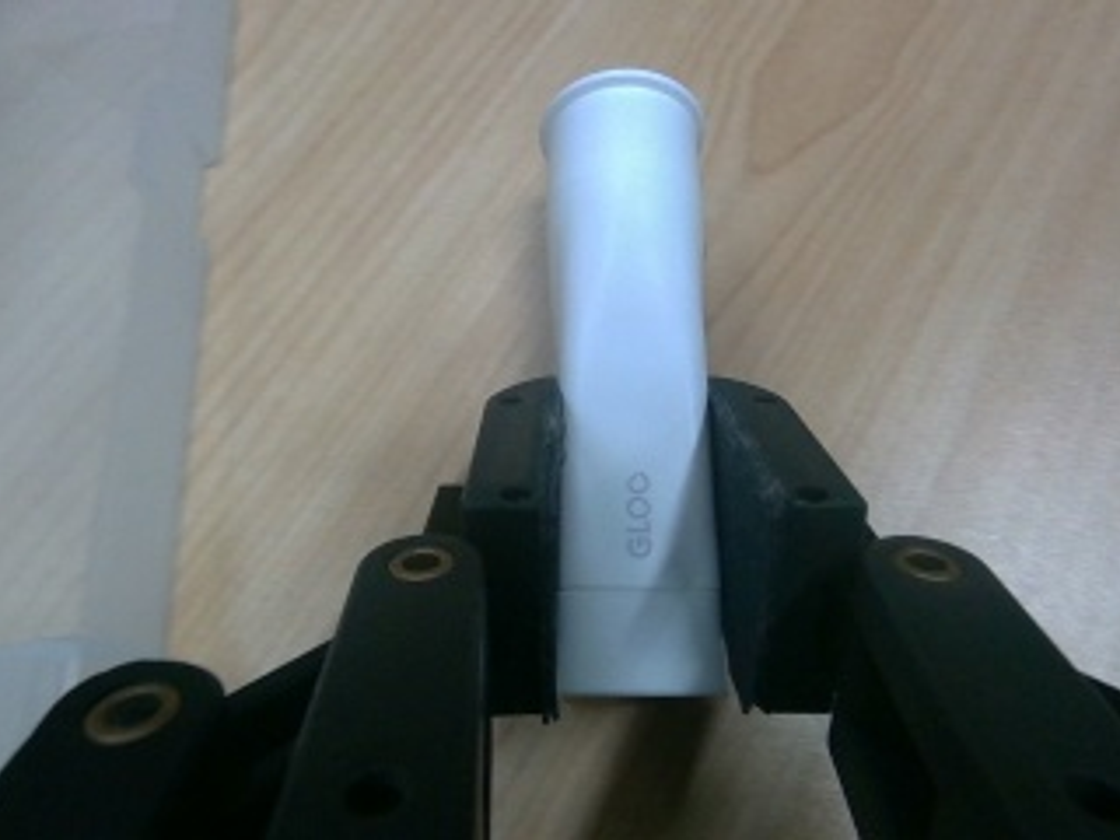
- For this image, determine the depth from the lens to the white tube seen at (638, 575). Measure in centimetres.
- 8.7 cm
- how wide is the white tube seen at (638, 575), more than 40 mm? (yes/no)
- no
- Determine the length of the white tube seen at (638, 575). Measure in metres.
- 0.080 m
